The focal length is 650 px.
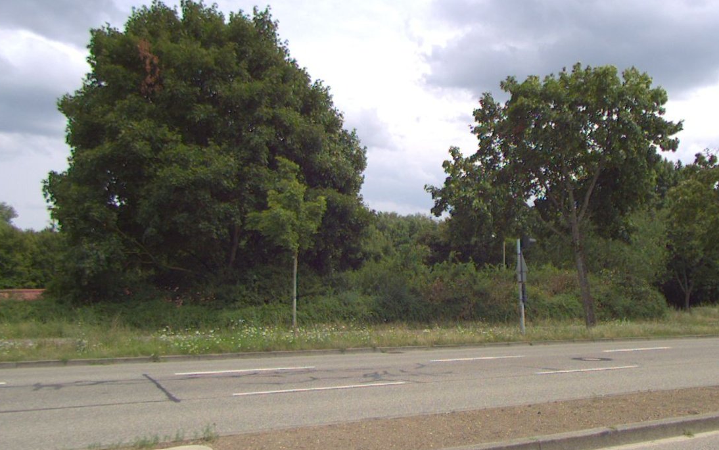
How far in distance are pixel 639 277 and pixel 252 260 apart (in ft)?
75.0

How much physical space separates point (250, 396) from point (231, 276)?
62.1 feet

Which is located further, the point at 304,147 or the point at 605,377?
the point at 304,147

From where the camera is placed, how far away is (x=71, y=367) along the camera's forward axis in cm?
1307

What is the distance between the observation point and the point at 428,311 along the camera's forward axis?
92.5ft

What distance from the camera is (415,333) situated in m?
19.8

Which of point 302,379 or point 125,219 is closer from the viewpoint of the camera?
point 302,379

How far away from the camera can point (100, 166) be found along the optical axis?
933 inches

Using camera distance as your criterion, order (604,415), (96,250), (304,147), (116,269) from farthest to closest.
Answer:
(304,147) → (116,269) → (96,250) → (604,415)

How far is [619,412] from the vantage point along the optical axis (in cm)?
639

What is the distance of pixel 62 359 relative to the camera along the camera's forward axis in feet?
49.3

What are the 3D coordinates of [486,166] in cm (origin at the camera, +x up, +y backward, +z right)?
(217, -2523, 493)

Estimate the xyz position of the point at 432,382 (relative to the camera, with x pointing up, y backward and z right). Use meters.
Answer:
(-2.36, -9.90, 1.15)

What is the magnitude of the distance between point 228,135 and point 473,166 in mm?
9439

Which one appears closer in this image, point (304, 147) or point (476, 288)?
point (304, 147)

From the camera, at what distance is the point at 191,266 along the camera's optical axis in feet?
85.4

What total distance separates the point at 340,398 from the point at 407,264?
80.0 feet

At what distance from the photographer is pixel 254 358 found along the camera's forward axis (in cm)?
1467

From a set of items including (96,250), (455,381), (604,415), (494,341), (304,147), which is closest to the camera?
(604,415)

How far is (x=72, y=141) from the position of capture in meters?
24.4

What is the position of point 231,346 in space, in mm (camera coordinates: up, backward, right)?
(-3053, -16842, -3328)

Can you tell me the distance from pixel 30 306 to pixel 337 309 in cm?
1095

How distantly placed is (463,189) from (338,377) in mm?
14366
